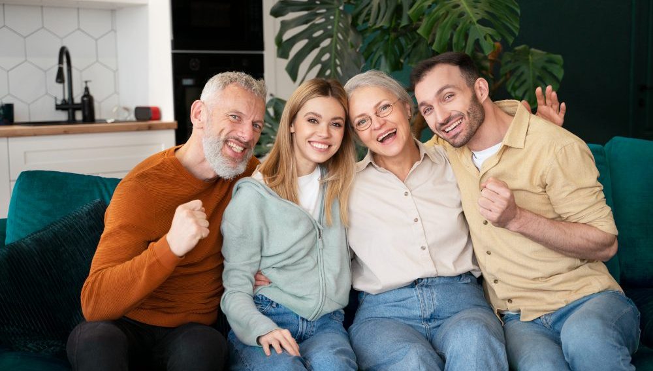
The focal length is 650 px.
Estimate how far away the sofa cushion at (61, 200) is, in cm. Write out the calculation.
Edge pixels: (6, 223), (119, 179)
True size: about 41.9 cm
Apparent size = sqrt((119 - 6)^2 + (223 - 179)^2) = 121 px
Distance = focal length * true size / apparent size = 650 * 41.9 / 121 = 225.1 cm
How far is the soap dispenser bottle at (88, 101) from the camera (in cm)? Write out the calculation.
Edge pixels: (86, 80), (88, 123)
True size: about 28.6 cm
Apparent size = sqrt((88 - 86)^2 + (123 - 80)^2) = 43 px
Distance = focal length * true size / apparent size = 650 * 28.6 / 43 = 432.3 cm
